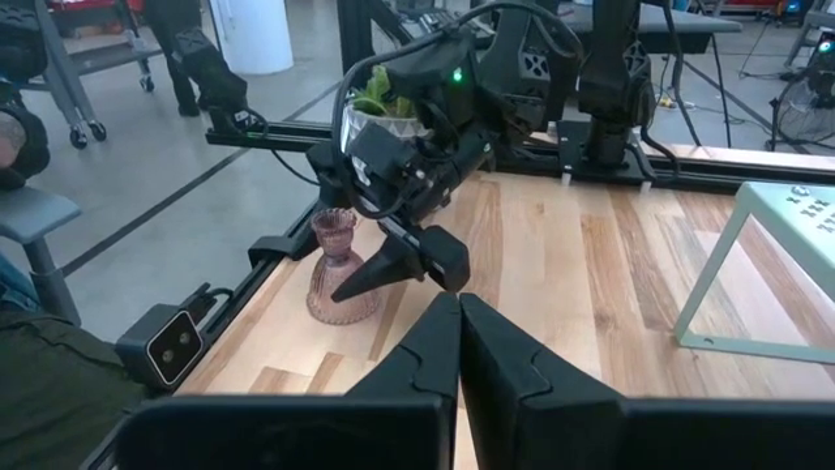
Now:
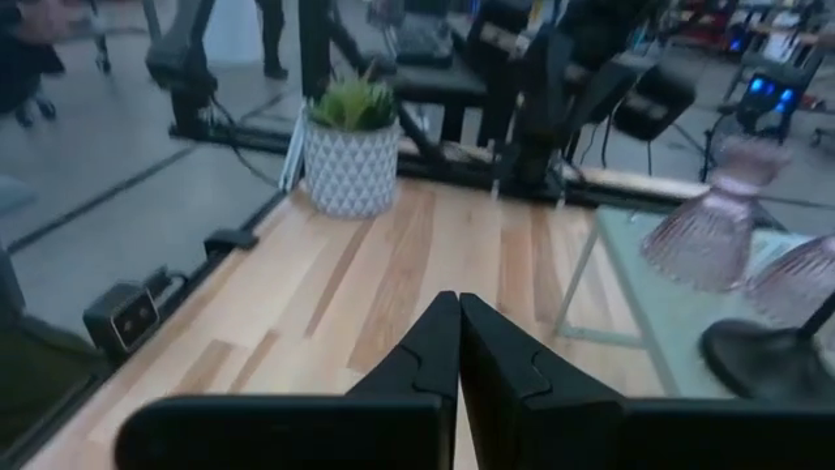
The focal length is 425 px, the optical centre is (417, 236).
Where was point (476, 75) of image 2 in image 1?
[524, 53]
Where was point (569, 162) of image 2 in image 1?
[646, 138]
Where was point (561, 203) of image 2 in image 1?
[647, 185]
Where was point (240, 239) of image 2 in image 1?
[286, 247]
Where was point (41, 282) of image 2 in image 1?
[98, 298]
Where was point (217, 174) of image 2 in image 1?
[257, 182]
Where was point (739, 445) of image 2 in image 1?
on the gripper
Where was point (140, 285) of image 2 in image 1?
[179, 306]
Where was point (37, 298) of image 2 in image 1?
[95, 313]
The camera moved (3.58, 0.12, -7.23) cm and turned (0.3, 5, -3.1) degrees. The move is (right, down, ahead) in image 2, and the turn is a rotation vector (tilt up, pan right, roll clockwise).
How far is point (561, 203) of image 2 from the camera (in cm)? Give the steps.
Same point in image 1: (647, 185)
Lens distortion: small
With the camera's turn undone = (647, 185) rotated by (-0.3, -5, 3.1) degrees = (603, 200)
Shift in x = 603 - 561 = 42 px
Pixels from centre = 603 - 417 = 186 px
Depth = (focal length × move right - pixels from centre × move ahead) / shift = (425 × 3.58 - 186 × (-7.23)) / 42 = (1521.5 - (-1344.78)) / 42 = 2866.28 / 42 = 68.2 cm
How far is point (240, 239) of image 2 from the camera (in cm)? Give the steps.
Same point in image 1: (286, 247)
Lens distortion: small
With the camera's turn undone = (286, 247) rotated by (-0.3, -5, 3.1) degrees = (244, 241)
Shift in x = 244 - 240 = 4 px, too small to triangulate
Estimated depth ≈ 52.0 cm
